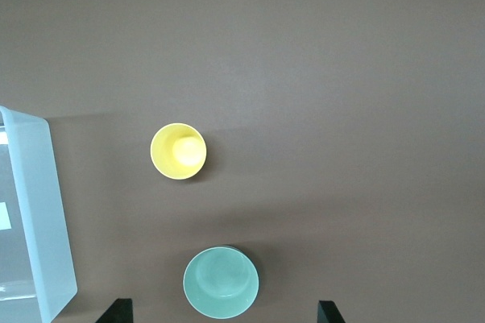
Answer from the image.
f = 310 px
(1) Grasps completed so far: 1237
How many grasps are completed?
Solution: So far, 1237 grasps have been completed.
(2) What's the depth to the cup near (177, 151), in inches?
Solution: 19.8
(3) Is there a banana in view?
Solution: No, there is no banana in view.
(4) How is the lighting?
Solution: Fairly dim, with soft shadows.
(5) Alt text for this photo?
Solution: A yellow cup and a teal bowl sit on a plain grey-brown surface beside a pale blue container.
